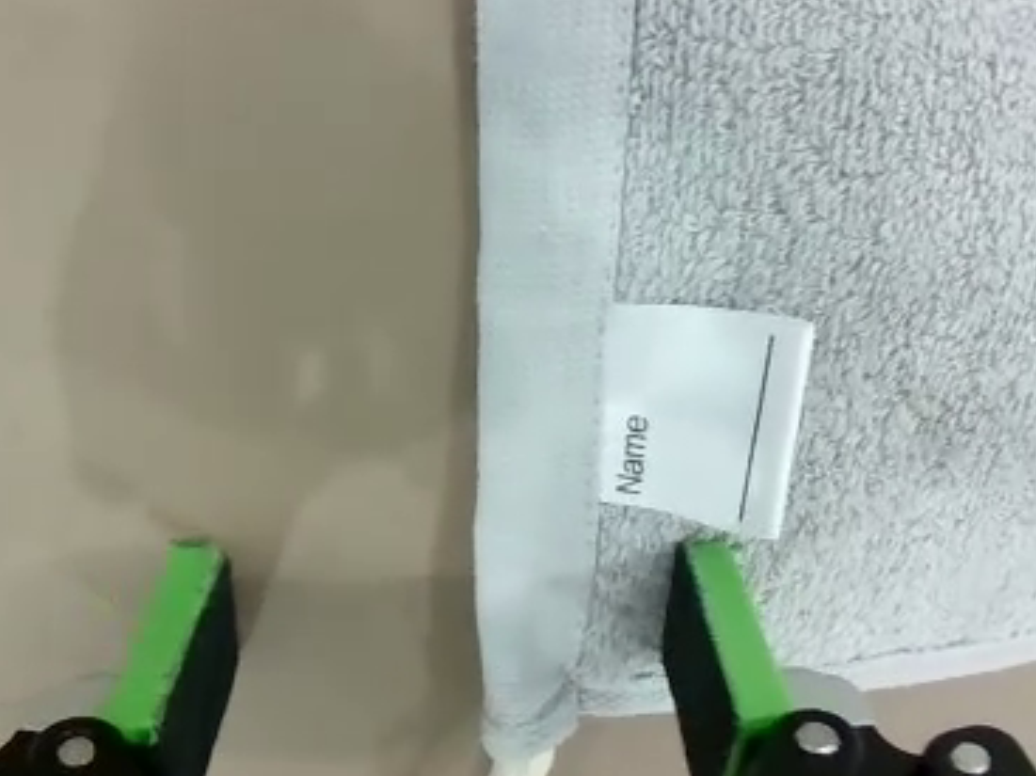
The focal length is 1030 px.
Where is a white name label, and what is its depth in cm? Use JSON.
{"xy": [701, 416], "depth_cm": 13.6}
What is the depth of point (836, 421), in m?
0.14
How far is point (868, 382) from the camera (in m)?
0.14
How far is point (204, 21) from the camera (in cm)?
11.5
